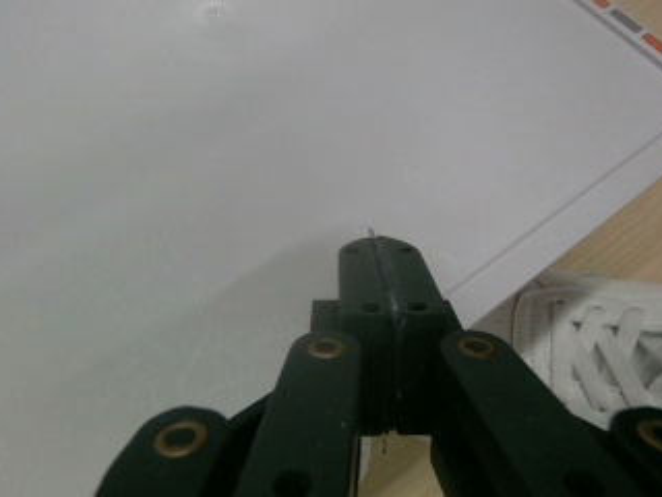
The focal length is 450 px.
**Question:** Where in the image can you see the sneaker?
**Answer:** (640, 342)

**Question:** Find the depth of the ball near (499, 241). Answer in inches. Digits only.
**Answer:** can't see any ball

